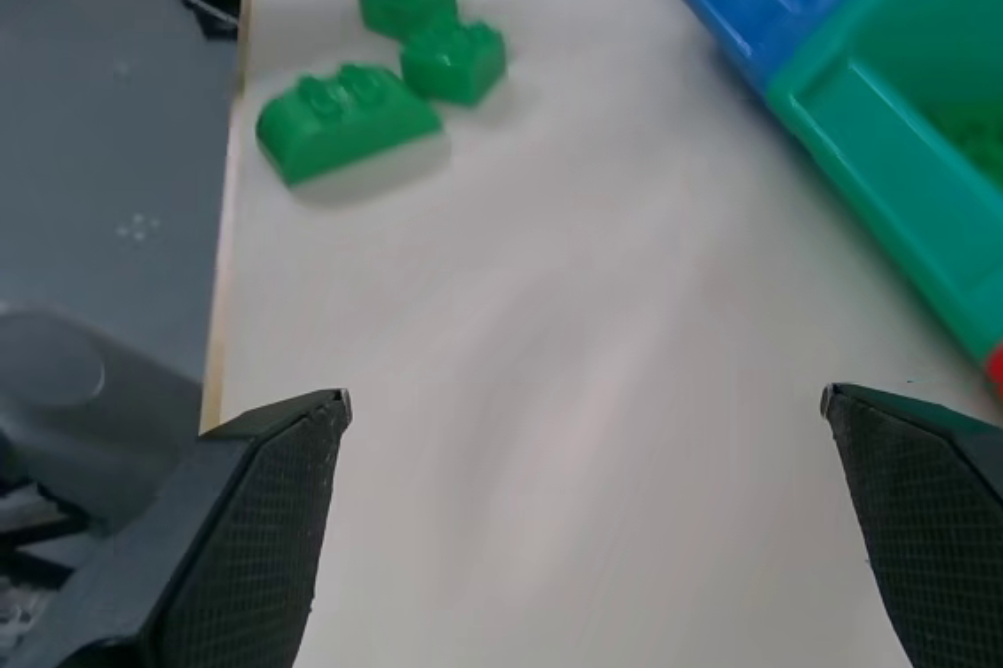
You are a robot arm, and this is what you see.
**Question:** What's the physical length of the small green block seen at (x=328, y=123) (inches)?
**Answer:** 2.2 in.

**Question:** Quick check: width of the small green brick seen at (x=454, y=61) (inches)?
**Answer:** 1.7 in.

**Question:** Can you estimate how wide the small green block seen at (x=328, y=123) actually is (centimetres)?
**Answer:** 3.2 cm.

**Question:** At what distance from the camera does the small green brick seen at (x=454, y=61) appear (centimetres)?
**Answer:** 26.7 cm.

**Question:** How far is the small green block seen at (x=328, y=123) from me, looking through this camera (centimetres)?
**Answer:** 24.0 cm.

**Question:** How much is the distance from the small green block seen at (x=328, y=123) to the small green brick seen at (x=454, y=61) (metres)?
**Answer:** 0.058 m.

